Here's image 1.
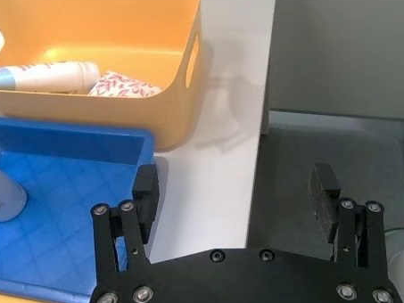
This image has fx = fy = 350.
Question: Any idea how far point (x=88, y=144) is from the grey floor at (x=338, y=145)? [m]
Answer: 1.144 meters

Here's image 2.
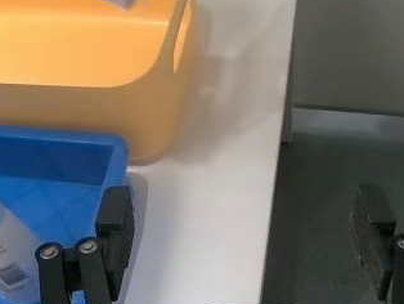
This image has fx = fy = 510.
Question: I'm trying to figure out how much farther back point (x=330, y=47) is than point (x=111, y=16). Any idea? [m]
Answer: 0.617 meters

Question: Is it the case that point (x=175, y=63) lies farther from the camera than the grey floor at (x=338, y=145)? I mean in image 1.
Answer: no

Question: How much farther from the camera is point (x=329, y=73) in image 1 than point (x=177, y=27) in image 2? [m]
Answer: 0.715 meters

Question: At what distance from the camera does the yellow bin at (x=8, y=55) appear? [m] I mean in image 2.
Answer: 0.505 meters

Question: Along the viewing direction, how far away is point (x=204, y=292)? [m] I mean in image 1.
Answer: 0.111 meters

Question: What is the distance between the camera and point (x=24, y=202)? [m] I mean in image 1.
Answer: 0.435 meters

